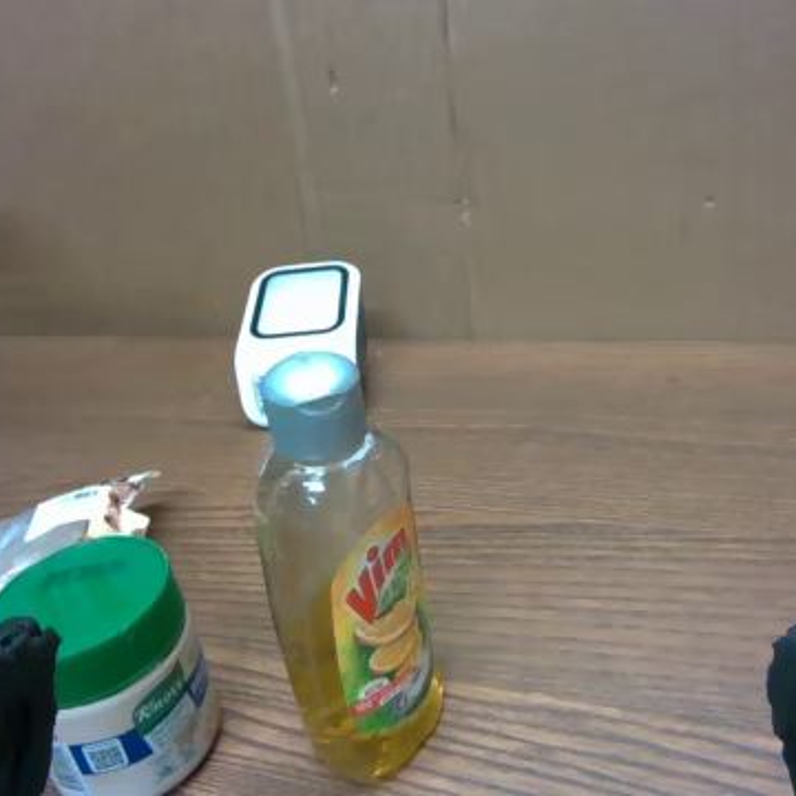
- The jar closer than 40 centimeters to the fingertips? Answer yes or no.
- Yes.
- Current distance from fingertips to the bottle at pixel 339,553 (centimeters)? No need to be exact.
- Distance is 14 centimeters.
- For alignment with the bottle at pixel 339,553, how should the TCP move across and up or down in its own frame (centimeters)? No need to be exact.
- Move 3 centimeters left and 7 centimeters down.
